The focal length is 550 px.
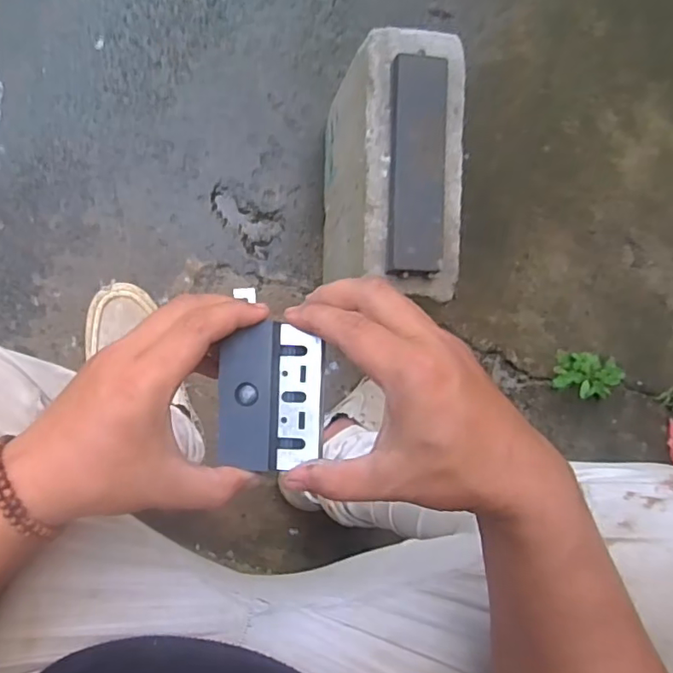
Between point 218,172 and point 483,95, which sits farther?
point 483,95

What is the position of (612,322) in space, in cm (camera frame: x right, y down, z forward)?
(38.1, -1.2, 83.0)

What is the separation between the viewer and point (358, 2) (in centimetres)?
77.4

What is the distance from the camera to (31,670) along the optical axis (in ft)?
1.003

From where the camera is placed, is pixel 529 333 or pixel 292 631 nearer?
pixel 292 631

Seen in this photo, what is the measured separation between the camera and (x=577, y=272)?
0.819 m

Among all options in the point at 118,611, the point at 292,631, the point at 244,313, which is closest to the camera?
the point at 244,313

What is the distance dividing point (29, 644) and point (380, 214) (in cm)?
46.7

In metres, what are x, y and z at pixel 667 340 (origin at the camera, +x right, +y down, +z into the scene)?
(0.466, 0.014, 0.853)

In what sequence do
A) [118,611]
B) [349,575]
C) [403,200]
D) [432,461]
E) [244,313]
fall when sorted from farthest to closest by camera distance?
[403,200] > [349,575] > [118,611] > [244,313] > [432,461]

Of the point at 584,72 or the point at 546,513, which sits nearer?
the point at 546,513

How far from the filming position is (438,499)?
0.275m

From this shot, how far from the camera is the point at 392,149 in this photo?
0.560 meters

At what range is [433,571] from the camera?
0.414 meters

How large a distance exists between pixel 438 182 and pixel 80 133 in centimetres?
44.5

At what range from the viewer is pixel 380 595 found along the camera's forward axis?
1.329 feet

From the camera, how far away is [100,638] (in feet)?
1.075

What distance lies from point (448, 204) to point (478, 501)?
367 mm

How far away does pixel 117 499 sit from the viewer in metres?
0.256

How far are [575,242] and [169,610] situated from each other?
711 millimetres

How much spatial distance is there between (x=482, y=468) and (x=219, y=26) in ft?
2.237

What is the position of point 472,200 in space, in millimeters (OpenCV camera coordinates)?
(178, -178, 799)

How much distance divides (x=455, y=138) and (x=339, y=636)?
1.541 ft
